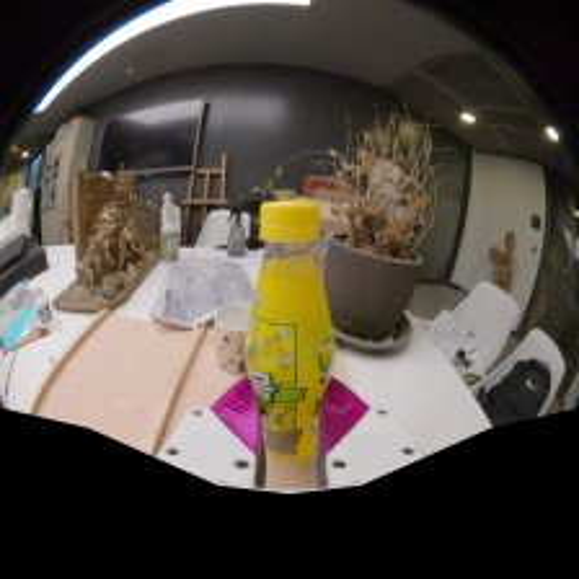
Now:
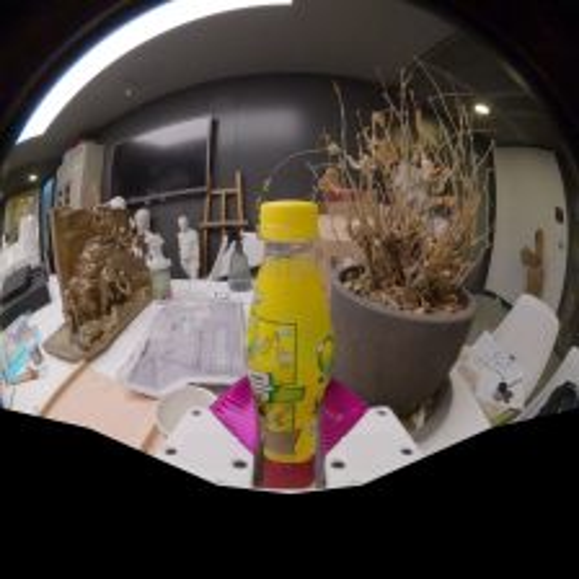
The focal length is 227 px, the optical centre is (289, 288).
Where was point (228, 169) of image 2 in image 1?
[215, 150]
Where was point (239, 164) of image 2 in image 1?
[226, 146]
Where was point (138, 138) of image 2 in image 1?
[130, 115]
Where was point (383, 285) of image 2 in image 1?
[361, 245]
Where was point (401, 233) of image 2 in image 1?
[375, 213]
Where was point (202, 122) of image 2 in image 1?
[195, 105]
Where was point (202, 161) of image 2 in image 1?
[191, 141]
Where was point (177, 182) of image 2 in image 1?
[164, 159]
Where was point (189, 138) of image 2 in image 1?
[181, 118]
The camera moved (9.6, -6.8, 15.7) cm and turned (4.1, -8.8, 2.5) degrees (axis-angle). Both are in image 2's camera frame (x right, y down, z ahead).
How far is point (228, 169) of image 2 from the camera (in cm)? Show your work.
Same point in image 1: (215, 150)
Lens distortion: too large to triangulate
Depth by eye ≈ 207.2 cm
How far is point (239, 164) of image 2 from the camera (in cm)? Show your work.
Same point in image 1: (226, 146)
Lens distortion: too large to triangulate
Depth by eye ≈ 205.3 cm
